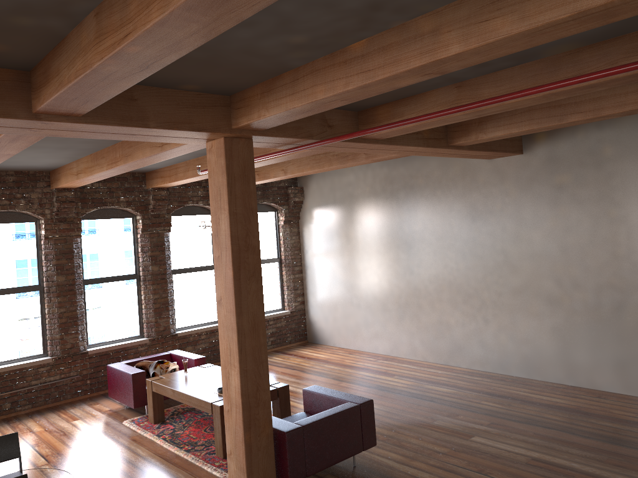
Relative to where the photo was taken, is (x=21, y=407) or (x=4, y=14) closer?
(x=4, y=14)

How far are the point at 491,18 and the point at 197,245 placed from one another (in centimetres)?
792

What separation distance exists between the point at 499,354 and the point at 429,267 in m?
1.67

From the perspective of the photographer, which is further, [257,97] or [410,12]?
[257,97]

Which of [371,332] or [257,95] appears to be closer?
[257,95]

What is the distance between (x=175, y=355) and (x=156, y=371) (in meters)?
0.64

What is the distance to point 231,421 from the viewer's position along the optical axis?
4.59 metres

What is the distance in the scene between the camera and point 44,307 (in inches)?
319

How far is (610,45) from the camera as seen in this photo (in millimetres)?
3656

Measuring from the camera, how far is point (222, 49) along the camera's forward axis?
331 centimetres

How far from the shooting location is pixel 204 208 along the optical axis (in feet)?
32.6

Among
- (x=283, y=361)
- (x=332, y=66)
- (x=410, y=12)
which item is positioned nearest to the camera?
(x=410, y=12)

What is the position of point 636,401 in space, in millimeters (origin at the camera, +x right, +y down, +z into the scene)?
(3683, 2186, 6403)

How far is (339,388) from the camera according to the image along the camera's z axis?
780 centimetres

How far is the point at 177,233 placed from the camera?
9623 mm

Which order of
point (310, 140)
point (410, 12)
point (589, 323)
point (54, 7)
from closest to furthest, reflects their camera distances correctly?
point (54, 7) → point (410, 12) → point (310, 140) → point (589, 323)

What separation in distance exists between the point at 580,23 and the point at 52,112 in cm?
304

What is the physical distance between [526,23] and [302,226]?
8735 millimetres

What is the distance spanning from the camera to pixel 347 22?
3023 mm

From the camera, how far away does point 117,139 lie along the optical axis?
4295mm

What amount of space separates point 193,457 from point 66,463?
4.48 feet

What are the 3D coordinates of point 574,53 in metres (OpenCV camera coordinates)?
(1.77, -1.11, 3.83)

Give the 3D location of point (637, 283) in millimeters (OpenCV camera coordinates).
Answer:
(3767, 830, 6537)
